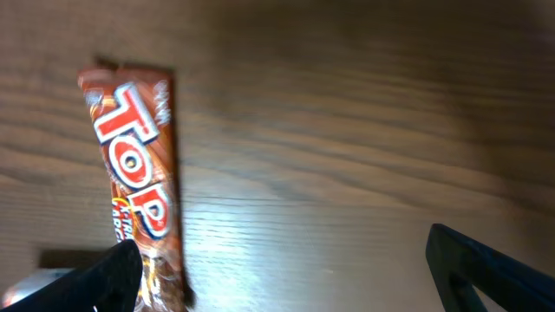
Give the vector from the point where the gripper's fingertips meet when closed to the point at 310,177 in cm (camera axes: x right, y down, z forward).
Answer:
(2.5, -1.9, 9.9)

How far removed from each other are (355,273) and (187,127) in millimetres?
159

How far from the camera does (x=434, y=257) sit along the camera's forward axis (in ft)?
0.279

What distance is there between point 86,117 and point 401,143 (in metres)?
0.209

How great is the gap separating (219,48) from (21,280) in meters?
0.208

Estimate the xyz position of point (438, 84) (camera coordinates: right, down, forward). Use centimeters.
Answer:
(11.1, -4.8, 18.9)

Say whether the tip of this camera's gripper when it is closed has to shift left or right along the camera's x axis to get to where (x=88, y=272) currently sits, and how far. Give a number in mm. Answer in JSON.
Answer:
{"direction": "left", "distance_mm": 45}

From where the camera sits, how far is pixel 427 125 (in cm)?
19.3

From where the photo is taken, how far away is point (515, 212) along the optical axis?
20.9cm

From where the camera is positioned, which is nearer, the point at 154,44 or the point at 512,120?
the point at 154,44

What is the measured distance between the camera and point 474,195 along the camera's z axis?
0.670 ft

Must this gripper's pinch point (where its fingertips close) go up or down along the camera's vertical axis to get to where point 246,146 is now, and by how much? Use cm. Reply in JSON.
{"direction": "up", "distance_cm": 4.0}

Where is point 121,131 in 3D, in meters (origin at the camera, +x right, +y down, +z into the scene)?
(-0.093, -0.014, 0.170)

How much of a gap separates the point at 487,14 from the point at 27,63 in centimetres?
29.4

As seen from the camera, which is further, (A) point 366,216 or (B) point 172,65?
(A) point 366,216

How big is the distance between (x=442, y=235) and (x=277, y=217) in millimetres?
126

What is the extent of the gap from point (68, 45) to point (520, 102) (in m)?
0.301

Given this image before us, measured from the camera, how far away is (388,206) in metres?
0.201

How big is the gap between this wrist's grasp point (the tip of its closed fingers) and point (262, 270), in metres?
0.119

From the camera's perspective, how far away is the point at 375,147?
0.635 feet

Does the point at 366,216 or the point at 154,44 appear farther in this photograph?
the point at 366,216

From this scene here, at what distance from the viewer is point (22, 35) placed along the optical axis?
0.167 meters

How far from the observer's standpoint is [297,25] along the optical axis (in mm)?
177

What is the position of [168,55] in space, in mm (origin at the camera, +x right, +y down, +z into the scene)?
(-66, -62, 175)

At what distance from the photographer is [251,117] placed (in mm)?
184
